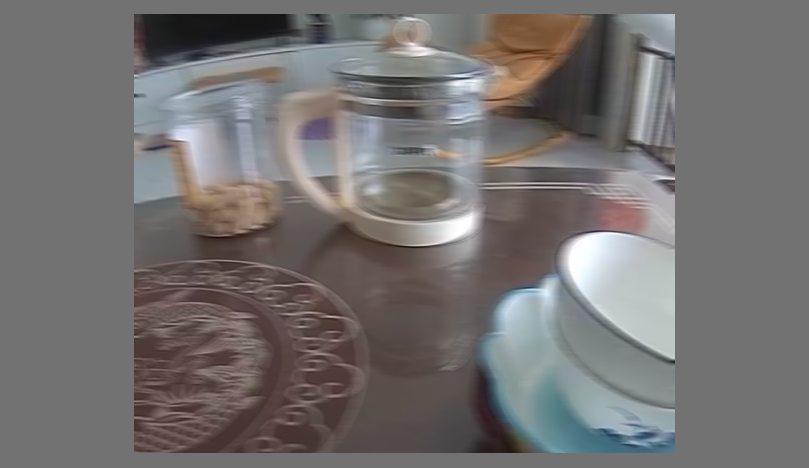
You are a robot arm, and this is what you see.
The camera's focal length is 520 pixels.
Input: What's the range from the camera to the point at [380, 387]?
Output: 0.35 m.
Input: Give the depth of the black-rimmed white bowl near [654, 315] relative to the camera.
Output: 0.26 m.
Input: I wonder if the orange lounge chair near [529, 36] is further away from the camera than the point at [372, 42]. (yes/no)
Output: No.
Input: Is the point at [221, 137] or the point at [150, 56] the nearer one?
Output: The point at [221, 137].
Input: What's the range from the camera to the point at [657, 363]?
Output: 0.19 m.
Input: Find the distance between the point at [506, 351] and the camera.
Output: 0.26 m.
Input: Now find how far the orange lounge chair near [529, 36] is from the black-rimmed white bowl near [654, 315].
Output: 2.20 m.
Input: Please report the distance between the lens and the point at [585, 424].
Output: 0.24 m.
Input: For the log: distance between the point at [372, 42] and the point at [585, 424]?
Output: 2.82 m.
